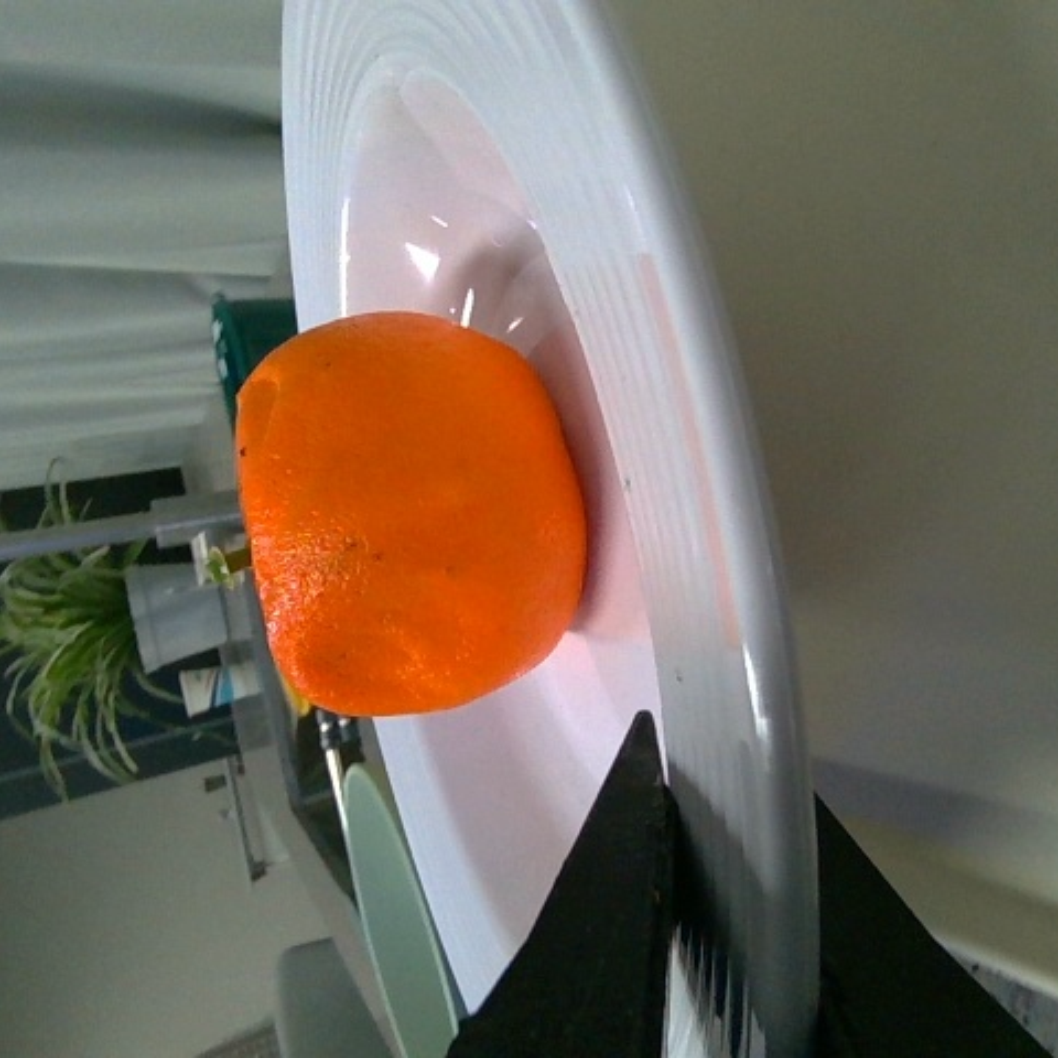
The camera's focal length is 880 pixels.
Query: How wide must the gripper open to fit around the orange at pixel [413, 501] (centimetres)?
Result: 5.3 cm.
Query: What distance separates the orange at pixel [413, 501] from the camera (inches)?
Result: 5.3 in.
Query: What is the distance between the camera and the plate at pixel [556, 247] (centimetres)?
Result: 7.9 cm.
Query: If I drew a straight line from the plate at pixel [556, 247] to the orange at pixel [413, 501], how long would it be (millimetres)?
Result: 64 mm.
